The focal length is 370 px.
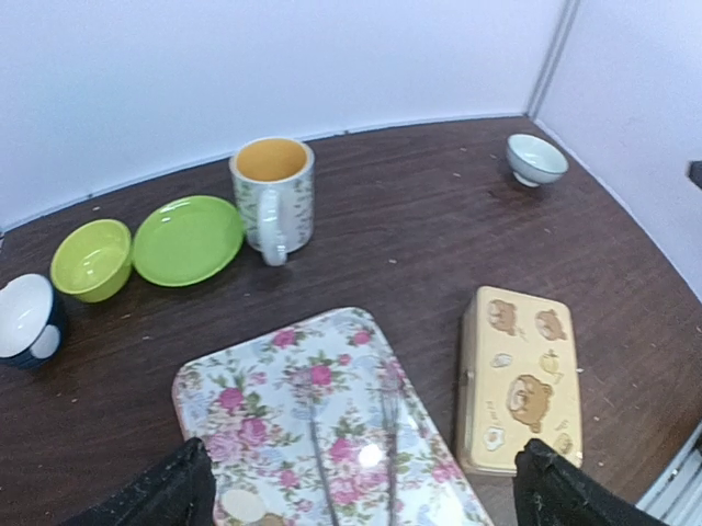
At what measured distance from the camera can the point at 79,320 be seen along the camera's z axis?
364mm

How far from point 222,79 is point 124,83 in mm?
150

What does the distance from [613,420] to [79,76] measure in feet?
2.726

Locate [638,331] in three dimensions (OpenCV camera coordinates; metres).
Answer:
(0.402, 0.083, 0.426)

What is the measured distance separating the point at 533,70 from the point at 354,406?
0.801 m

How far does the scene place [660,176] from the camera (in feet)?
1.803

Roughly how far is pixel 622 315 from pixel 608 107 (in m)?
0.470

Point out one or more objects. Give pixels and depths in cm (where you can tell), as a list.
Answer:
- green bowl (91,258): 40.0 cm
- navy bowl (24,318)

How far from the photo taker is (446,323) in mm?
414

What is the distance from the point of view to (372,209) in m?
0.515

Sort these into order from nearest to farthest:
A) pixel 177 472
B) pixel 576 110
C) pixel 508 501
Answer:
pixel 177 472 → pixel 508 501 → pixel 576 110

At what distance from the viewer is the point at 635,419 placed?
1.139ft

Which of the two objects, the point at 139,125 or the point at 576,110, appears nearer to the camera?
the point at 139,125

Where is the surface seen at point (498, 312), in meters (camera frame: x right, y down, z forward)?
(0.144, 0.041, 0.366)

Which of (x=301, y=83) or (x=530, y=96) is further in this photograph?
(x=530, y=96)

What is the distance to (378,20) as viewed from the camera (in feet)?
1.636

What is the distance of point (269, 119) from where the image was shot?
0.572 metres

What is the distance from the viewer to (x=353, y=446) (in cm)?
31.7
